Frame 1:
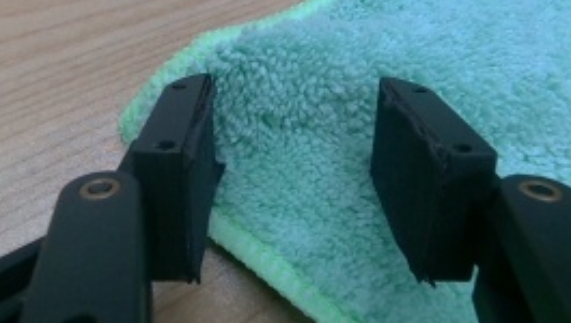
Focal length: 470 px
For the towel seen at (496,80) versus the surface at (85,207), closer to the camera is the surface at (85,207).
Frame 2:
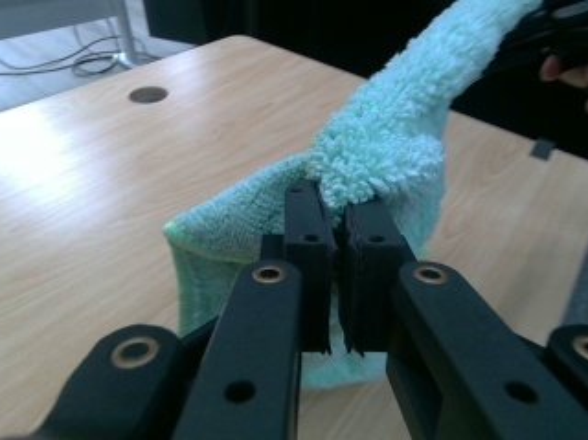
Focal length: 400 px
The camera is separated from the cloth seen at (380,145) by 11.3cm.
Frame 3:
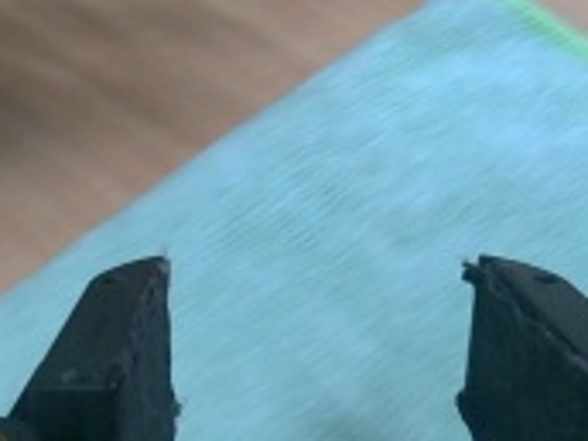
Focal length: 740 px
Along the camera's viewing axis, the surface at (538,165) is 18.9cm out.
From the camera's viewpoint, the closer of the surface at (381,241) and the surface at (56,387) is the surface at (56,387).
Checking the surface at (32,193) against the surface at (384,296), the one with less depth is the surface at (384,296).
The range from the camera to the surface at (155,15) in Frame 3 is 24.7cm.
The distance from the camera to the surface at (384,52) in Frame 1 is 10.8cm.
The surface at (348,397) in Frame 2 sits 24.5cm from the camera.
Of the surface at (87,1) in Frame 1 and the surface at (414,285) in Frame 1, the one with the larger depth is the surface at (87,1) in Frame 1.
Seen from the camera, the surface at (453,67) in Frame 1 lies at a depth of 11.3cm.
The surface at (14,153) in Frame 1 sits 10.2cm from the camera.
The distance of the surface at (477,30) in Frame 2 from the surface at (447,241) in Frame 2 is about 23.0cm.
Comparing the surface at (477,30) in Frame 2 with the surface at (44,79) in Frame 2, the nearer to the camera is the surface at (477,30) in Frame 2.
